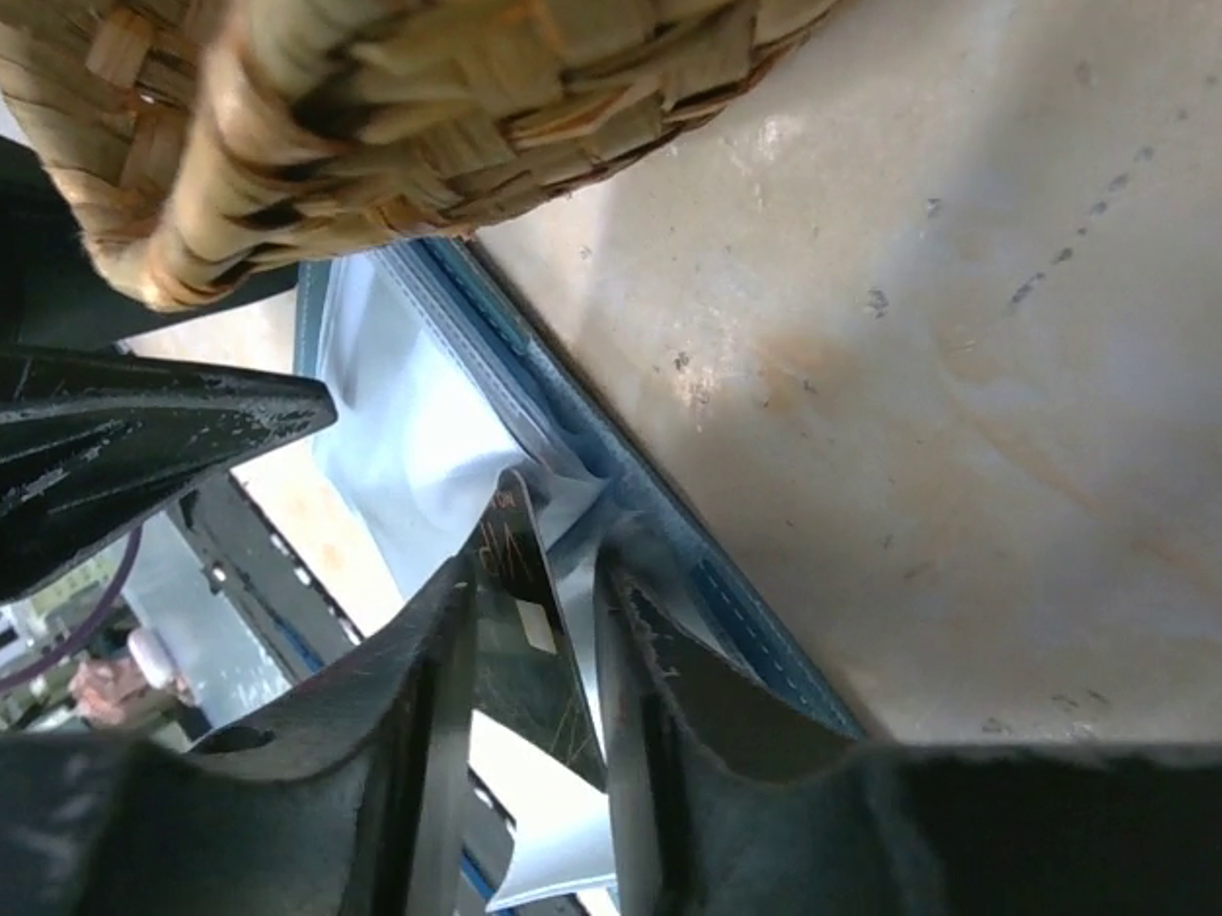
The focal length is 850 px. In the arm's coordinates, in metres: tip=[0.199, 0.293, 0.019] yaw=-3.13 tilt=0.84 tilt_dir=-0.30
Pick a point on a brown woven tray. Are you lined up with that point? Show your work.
Brown woven tray: at (271, 121)
Spot straight below the gripper: (583, 541)
Offset right in the picture ≈ 0.034 m (measured in the arm's xy plane; from this camera angle, the point appears left of the landing spot)
Offset up in the picture ≈ 0.093 m
Picture right, in the arm's axes = (cos(yaw), sin(yaw)) = (cos(-3.13), sin(-3.13)) = (-1.000, -0.012)
Picture up, in the arm's axes = (-sin(yaw), cos(yaw)) = (0.012, -1.000)
Move = offset right × picture right + offset up × picture up = 0.034 × (-1.000, -0.012) + 0.093 × (0.012, -1.000) = (-0.033, -0.093) m
New position = tip + move = (0.199, 0.293) + (-0.033, -0.093) = (0.166, 0.200) m
Length of the move = √((-0.033)² + (-0.093)²) = 0.099 m
Lined up (within 0.02 m)? 0.099 ≥ 0.02, so no
